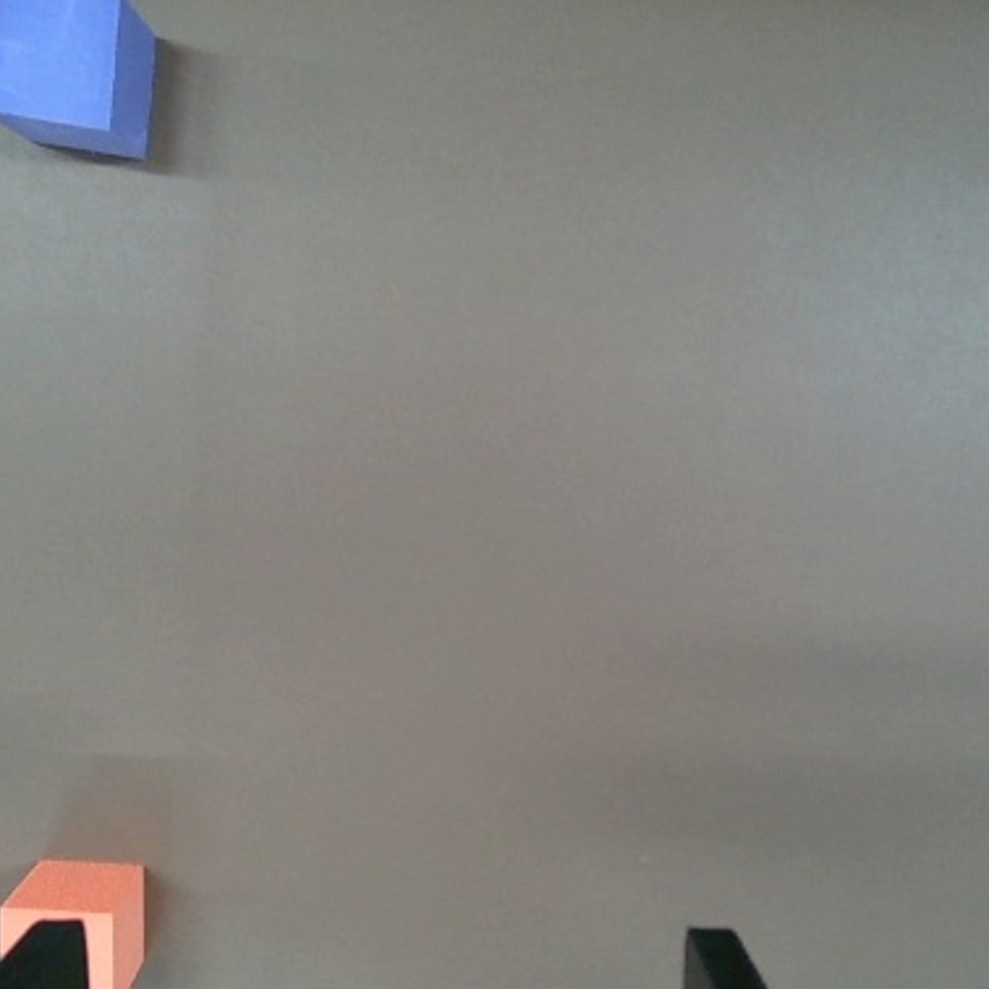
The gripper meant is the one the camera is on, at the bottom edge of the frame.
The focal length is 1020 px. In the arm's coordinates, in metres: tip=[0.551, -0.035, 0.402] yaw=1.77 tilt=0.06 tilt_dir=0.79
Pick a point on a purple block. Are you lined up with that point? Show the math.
Purple block: at (64, 58)
Going straight down, the gripper lands at: (411, 565)
Gap right in the image ~ -0.154 m
Gap up in the image ~ 0.244 m
Image right, in the arm's axes = (cos(yaw), sin(yaw)) = (cos(1.77), sin(1.77)) = (-0.198, 0.980)
Image up, in the arm's axes = (-sin(yaw), cos(yaw)) = (-0.980, -0.198)
Move = gap right * image right + gap up * image up = -0.154 * (-0.198, 0.980) + 0.244 * (-0.980, -0.198) = (-0.209, -0.199) m
New position = tip + move = (0.551, -0.035) + (-0.209, -0.199) = (0.342, -0.234) m
Distance to move = sqrt((-0.209)**2 + (-0.199)**2) = 0.289 m
Lined up (within 0.02 m)? 0.289 >= 0.02, so no
